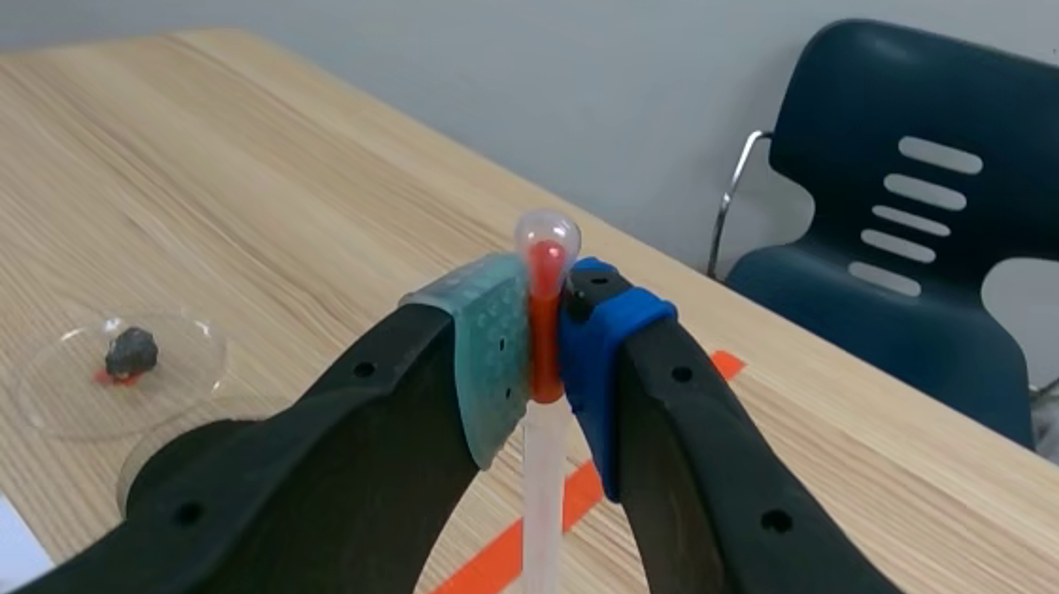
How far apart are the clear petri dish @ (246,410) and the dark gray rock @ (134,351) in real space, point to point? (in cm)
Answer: About 6.1 cm.
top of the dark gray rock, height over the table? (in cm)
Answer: Its top is 2.2 cm up.
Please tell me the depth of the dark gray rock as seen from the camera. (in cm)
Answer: 36.0 cm, roughly.
